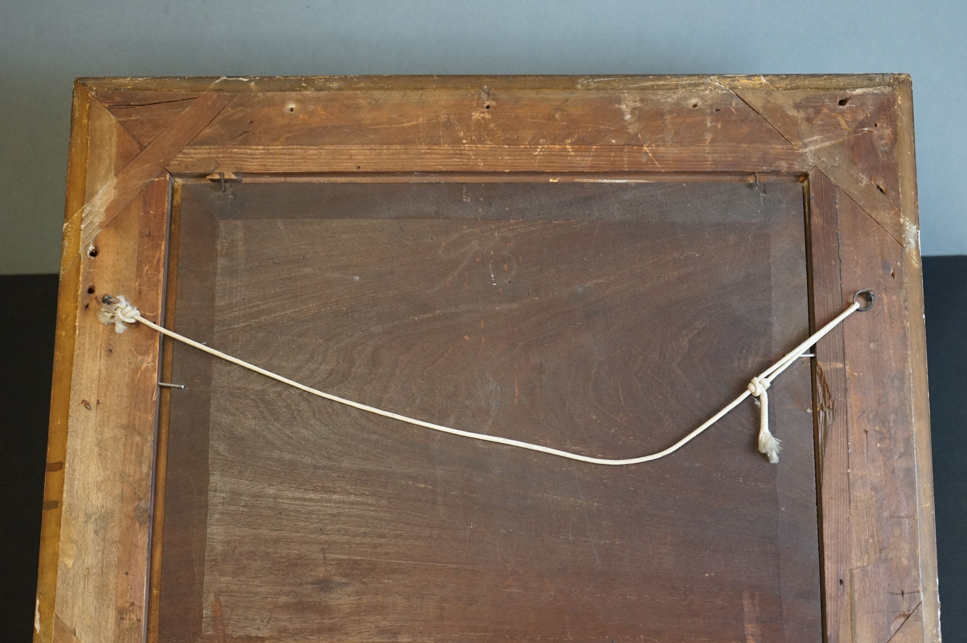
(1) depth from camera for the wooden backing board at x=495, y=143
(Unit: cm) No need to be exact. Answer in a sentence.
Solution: The wooden backing board at x=495, y=143 lies at roughly 42 cm from the camera.
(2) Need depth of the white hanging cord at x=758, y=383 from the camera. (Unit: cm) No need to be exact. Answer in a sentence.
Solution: The distance from the camera to the white hanging cord at x=758, y=383 is 40 cm.
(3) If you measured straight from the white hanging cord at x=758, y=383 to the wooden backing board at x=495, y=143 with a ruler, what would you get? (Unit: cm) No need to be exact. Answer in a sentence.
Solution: As the crow flies, the white hanging cord at x=758, y=383 to the wooden backing board at x=495, y=143 is 19 cm.
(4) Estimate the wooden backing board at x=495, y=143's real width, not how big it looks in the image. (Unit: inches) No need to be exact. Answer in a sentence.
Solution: The real width of the wooden backing board at x=495, y=143 is roughly 18 in.
